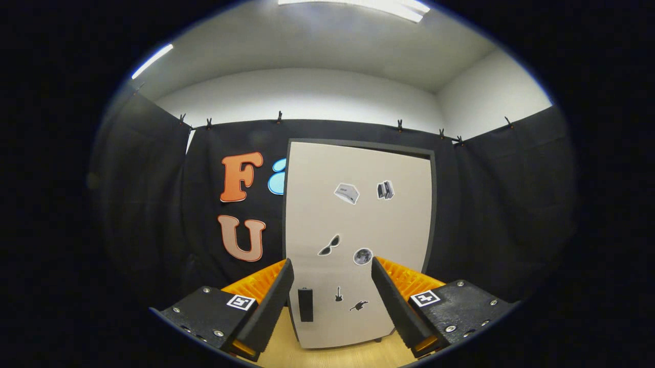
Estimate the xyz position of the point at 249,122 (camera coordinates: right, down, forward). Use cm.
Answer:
(-51.3, -48.7, 87.0)

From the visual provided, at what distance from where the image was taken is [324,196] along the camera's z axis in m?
0.34

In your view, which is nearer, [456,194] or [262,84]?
[456,194]

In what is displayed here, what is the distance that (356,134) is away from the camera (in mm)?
900

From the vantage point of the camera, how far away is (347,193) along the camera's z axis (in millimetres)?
341

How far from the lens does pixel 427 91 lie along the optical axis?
1.60 m

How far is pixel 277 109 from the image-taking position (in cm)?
134.7

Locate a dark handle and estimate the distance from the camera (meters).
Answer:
(305, 305), 0.298 meters

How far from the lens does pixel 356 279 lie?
0.32 meters

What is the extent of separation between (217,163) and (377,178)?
88.7cm

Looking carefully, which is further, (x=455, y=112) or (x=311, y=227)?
(x=455, y=112)

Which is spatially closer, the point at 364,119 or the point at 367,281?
the point at 367,281

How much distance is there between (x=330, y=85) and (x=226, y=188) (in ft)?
5.02

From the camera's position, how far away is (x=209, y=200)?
762 millimetres

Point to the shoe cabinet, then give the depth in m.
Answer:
(357, 239), 0.330 m

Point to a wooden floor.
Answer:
(327, 355)

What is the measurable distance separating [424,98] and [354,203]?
2.17 metres

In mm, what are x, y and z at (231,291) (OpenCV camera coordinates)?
(-66, 76, 75)

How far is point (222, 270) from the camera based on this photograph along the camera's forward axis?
0.72 metres

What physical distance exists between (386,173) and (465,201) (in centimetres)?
96.8
